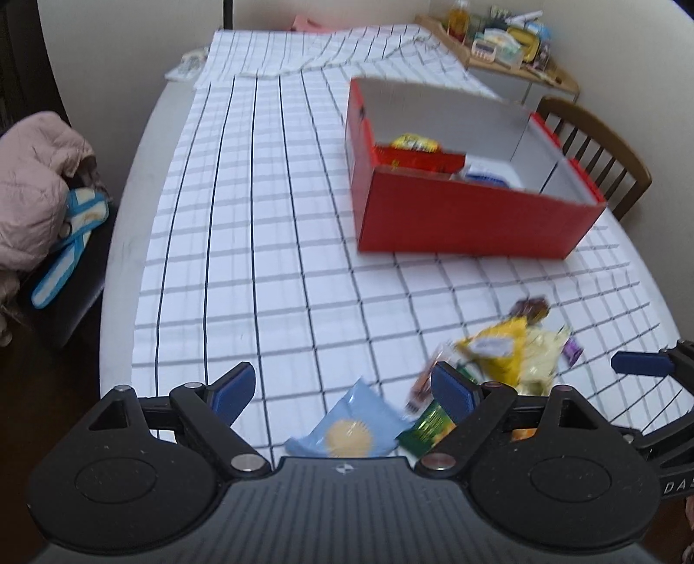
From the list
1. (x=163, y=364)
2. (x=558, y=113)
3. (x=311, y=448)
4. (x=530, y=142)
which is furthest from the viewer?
(x=558, y=113)

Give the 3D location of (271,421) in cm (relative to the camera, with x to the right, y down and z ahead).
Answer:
(-5.7, 10.5, 23.9)

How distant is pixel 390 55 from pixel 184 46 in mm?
642

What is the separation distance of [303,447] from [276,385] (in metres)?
0.060

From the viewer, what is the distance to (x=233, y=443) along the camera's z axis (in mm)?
66

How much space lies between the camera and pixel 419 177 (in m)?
0.247

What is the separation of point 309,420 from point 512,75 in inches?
44.13

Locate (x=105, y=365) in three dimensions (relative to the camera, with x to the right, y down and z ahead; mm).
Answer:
(-226, 73, 241)

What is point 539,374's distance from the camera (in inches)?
9.58

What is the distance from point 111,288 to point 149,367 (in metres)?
0.109

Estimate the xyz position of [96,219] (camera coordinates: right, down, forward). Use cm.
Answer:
(-68.7, -19.2, 69.8)

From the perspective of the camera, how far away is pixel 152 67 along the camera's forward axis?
2.404 feet

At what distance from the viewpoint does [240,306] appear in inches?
11.44

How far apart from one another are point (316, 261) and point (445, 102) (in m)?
0.298

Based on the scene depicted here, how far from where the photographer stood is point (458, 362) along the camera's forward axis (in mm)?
275

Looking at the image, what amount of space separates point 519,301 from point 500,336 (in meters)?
0.065

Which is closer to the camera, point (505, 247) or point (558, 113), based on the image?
point (505, 247)

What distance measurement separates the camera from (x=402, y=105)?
392 mm

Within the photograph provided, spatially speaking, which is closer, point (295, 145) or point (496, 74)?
point (295, 145)

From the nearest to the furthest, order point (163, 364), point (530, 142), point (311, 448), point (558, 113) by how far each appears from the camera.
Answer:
point (311, 448) → point (163, 364) → point (530, 142) → point (558, 113)

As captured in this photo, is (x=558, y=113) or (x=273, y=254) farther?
(x=558, y=113)

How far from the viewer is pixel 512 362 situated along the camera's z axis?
251mm

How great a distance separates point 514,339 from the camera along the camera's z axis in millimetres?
251
